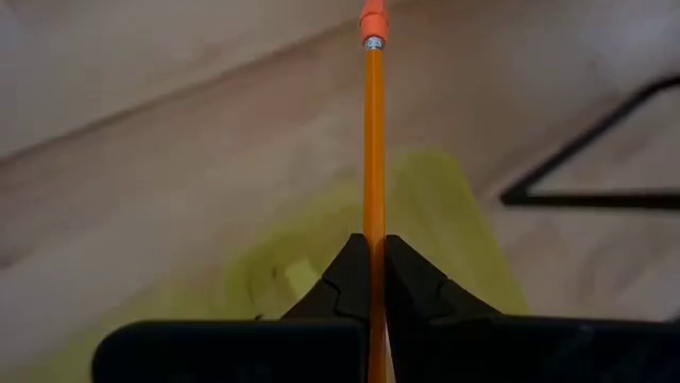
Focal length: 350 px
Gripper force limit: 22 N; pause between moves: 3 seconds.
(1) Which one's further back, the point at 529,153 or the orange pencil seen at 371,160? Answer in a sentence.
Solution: Comparing the point at 529,153 with the orange pencil seen at 371,160, the object at greater depth is the point at 529,153.
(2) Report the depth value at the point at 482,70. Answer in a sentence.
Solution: Measured from the camera, the point at 482,70 is 9.9 inches away.
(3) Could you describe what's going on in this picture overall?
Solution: A dark gripper at the bottom of the view is holding an orange pencil with an orange-red eraser cap. Behind it, out of focus, are a yellow-green item and a black angular bar on a pale, wood-like surface.
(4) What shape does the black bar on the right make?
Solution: A sharp angle, like a V on its side
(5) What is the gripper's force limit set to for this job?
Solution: 22 N
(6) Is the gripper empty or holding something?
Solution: Holding something
